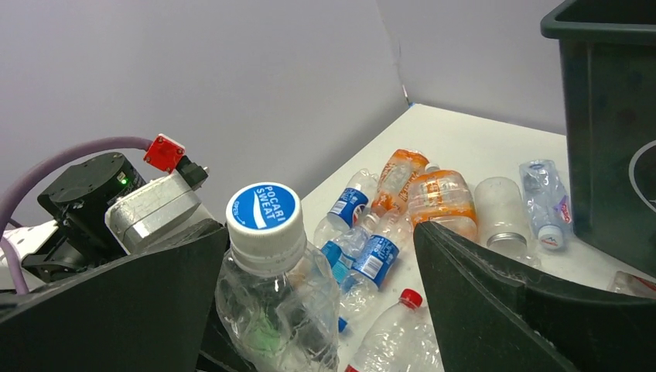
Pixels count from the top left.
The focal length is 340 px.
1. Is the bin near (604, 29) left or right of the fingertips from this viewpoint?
right
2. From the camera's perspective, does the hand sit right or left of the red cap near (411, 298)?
left
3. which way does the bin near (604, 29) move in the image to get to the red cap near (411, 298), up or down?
down
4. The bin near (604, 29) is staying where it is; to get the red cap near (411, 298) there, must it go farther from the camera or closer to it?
closer
